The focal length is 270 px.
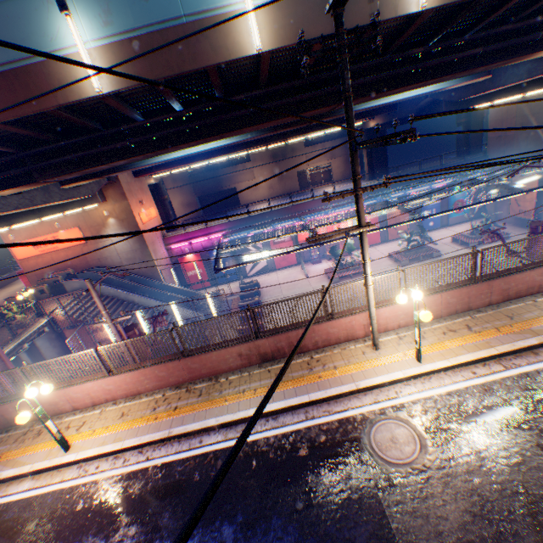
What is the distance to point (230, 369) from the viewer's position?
9.45m

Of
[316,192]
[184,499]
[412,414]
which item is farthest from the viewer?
[316,192]

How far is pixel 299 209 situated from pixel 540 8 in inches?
845

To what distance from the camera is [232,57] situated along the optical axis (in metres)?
8.17

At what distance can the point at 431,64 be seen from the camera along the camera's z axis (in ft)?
37.3

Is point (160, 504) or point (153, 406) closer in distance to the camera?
point (160, 504)

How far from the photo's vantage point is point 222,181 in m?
48.7

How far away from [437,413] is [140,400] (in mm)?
8979

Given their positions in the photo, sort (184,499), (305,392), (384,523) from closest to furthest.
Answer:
1. (384,523)
2. (184,499)
3. (305,392)

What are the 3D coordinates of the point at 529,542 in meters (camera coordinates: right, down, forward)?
(4.20, 4.41, 4.41)

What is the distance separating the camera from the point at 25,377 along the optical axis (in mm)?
8812

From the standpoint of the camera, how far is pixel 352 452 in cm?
632

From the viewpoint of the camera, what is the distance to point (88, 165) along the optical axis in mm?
11938

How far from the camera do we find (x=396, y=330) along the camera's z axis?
9.39 metres

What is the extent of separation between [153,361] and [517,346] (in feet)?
35.9

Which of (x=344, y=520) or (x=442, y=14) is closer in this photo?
(x=344, y=520)

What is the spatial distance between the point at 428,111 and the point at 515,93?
8.74 m

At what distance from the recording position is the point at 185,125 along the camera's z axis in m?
11.4

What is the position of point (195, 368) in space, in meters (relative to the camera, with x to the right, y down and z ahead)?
(-2.61, 3.33, 9.32)

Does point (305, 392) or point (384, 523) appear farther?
point (305, 392)

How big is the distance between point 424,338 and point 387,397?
2625 mm

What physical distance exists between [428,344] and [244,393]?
19.5 ft

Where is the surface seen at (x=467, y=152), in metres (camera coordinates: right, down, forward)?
(28.33, -17.19, 39.16)
